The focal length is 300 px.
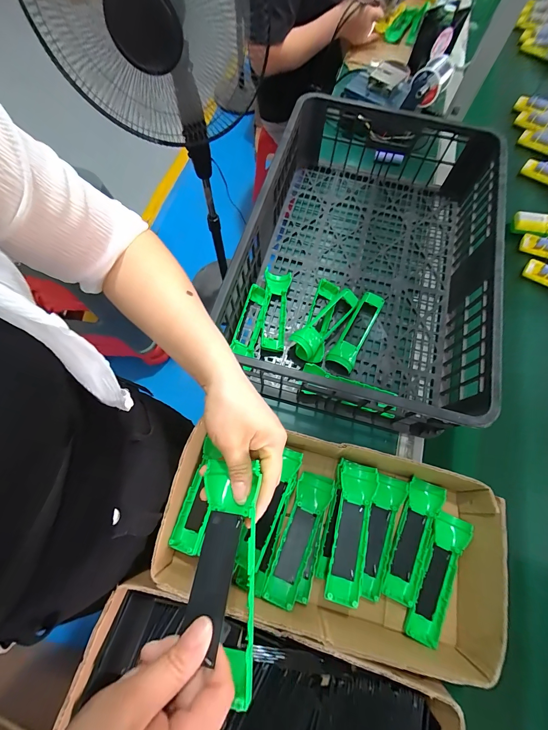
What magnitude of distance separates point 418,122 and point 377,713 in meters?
0.929

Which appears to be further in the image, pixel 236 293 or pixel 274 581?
pixel 236 293

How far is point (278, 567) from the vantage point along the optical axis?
1.332 ft

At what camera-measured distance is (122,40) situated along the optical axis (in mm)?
534

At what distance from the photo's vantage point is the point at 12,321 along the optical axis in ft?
0.566

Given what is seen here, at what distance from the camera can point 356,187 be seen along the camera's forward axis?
0.661 metres

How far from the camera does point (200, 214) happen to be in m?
1.101

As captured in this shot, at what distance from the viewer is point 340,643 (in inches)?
13.89

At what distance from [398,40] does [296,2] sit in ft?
1.175

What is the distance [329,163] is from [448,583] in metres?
0.825

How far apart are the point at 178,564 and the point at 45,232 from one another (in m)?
0.428

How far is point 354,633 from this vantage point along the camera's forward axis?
1.231 ft

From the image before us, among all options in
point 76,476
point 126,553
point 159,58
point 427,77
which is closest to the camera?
point 76,476

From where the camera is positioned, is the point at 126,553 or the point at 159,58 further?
the point at 159,58

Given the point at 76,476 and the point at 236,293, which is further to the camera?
the point at 236,293

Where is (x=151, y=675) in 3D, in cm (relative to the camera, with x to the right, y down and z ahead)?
(-7.5, 19.0, 18.1)

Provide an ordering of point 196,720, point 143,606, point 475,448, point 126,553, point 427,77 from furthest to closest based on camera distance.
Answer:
point 475,448
point 427,77
point 143,606
point 126,553
point 196,720

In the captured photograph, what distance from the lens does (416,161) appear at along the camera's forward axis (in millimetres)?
634

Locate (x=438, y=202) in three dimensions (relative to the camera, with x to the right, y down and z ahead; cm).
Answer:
(36.4, -36.0, 65.5)

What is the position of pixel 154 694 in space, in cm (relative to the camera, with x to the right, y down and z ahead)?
(-7.0, 19.4, 17.4)

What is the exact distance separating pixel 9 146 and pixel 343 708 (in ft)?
2.062

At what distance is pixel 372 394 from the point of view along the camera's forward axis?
38.2 cm

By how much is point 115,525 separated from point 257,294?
1.384 feet
